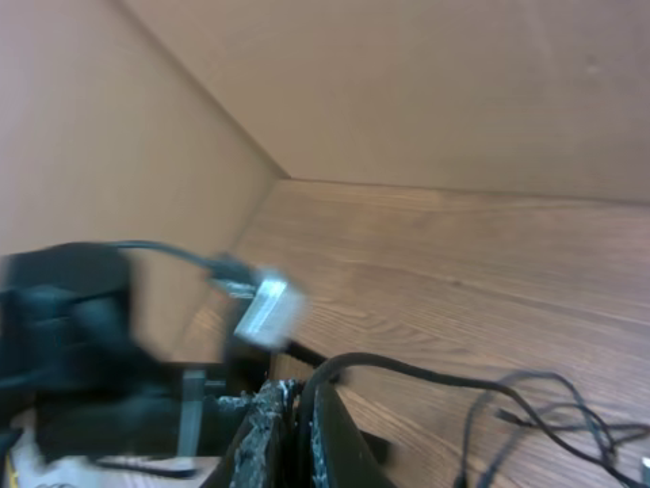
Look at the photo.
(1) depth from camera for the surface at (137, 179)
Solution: 94 cm
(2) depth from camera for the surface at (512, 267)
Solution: 64 cm
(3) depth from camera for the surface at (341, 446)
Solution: 7 cm
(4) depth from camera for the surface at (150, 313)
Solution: 100 cm
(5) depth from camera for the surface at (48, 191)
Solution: 83 cm
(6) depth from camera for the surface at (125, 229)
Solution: 93 cm
